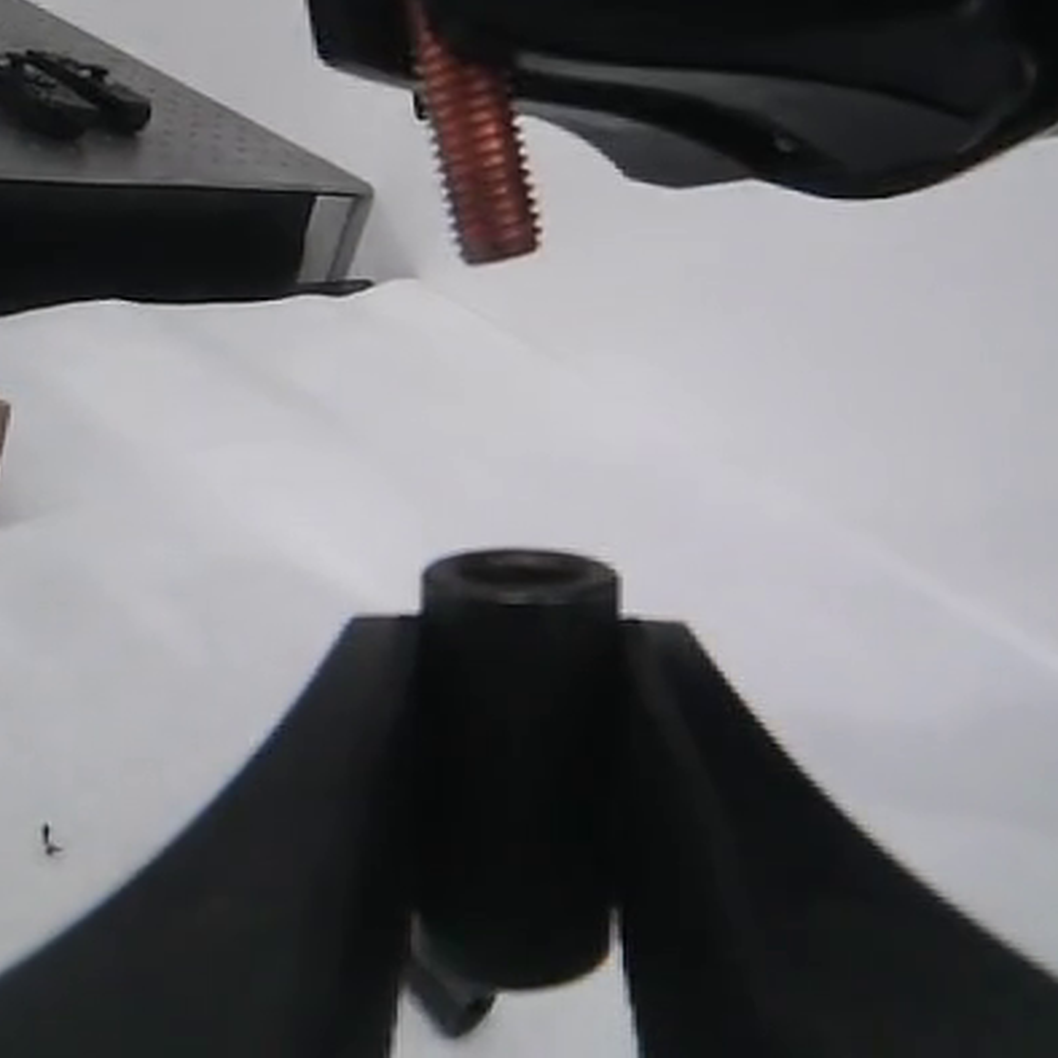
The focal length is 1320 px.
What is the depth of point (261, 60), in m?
1.030
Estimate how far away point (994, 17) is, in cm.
14.9
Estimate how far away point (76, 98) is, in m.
0.822
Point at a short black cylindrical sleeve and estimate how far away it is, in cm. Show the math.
Location: (519, 804)
Edge pixels: (518, 549), (518, 989)
Apparent size = 989 - 549 = 440 px
Physical size ≈ 3.5 cm
Distance from the camera = focal length * physical size / apparent size = 1320 * 3.5 / 440 = 10.5 cm
